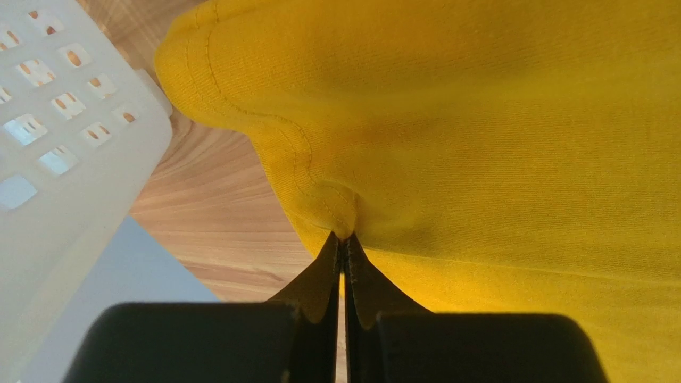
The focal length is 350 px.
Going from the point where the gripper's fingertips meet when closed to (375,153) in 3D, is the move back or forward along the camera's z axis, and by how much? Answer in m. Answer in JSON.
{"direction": "back", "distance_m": 0.040}

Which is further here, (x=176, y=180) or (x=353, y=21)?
(x=176, y=180)

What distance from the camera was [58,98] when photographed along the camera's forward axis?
9.9 cm

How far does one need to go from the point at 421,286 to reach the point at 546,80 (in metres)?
0.095

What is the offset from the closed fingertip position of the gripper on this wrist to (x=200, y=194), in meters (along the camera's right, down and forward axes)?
(-0.077, -0.019, 0.036)

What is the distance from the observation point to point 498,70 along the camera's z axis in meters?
0.075

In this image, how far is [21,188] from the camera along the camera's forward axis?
0.087 meters

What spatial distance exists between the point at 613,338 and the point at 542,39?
0.346ft

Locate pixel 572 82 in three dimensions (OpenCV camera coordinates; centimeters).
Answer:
(4.7, -2.3, 7.0)

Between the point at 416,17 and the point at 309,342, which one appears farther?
the point at 416,17

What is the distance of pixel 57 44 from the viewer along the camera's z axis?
0.102 metres

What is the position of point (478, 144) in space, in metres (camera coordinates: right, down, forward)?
(0.035, -0.013, 0.089)

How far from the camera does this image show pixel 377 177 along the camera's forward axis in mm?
115

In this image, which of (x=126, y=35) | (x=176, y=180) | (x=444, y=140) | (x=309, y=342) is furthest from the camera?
(x=176, y=180)

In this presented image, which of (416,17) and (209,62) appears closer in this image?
(416,17)

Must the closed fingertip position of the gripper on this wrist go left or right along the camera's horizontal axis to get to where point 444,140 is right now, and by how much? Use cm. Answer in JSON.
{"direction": "right", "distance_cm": 2.8}

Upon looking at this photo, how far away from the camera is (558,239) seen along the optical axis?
0.314 feet

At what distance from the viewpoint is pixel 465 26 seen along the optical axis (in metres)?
0.073

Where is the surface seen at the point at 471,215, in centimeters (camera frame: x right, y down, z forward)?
(3.8, 0.6, 10.5)

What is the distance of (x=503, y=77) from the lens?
0.247ft

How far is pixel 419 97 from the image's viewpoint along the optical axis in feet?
0.285

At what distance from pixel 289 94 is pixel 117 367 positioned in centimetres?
8.4

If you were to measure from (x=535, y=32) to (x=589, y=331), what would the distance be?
105 mm

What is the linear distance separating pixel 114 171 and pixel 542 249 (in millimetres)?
135

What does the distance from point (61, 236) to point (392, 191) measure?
0.320 feet

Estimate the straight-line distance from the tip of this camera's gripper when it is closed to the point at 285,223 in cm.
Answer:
3.4

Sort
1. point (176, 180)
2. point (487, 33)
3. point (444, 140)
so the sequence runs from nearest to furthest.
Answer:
point (487, 33), point (444, 140), point (176, 180)
